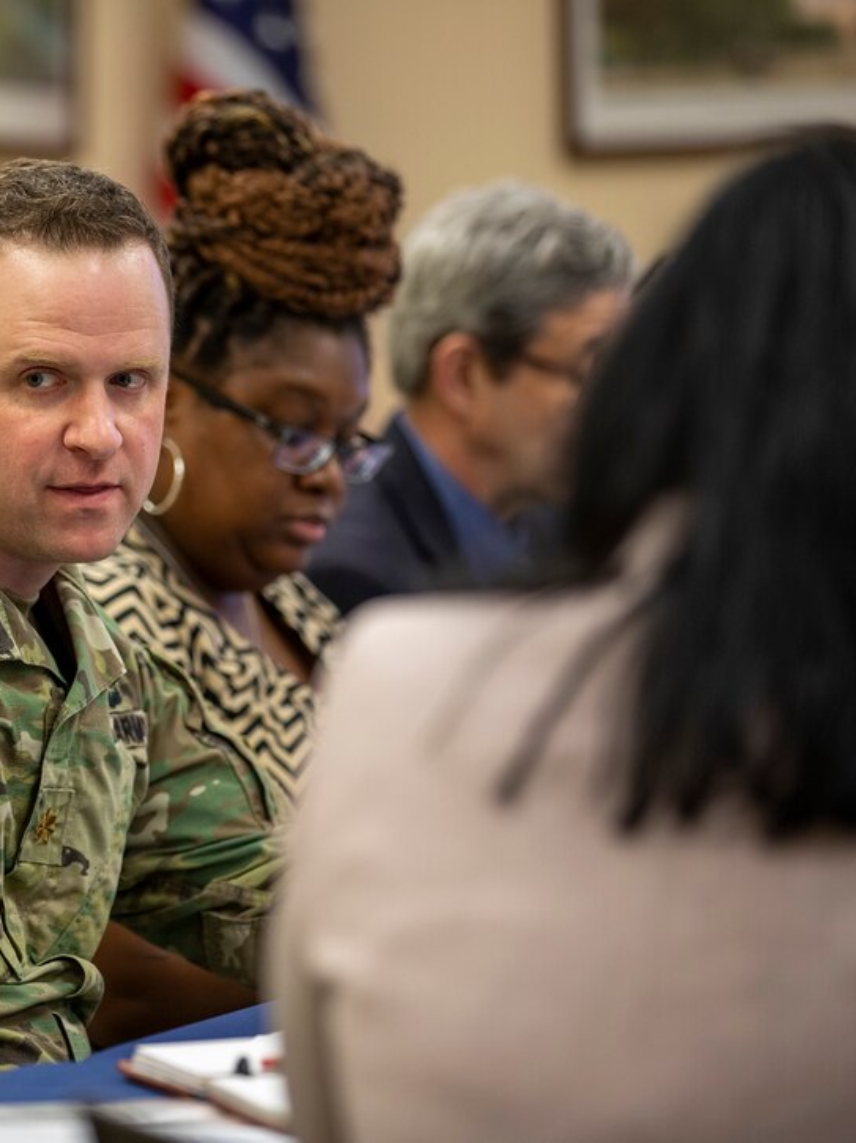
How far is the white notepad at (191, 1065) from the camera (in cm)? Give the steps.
Endpoints: (119, 1069), (282, 1055)
True size ≈ 14.6 cm
Apparent size = √((282 − 119)² + (1069 − 1055)²) = 164 px
Focal length ≈ 4010 px
Depth = focal length × true size / apparent size = 4010 × 14.6 / 164 = 357.0 cm
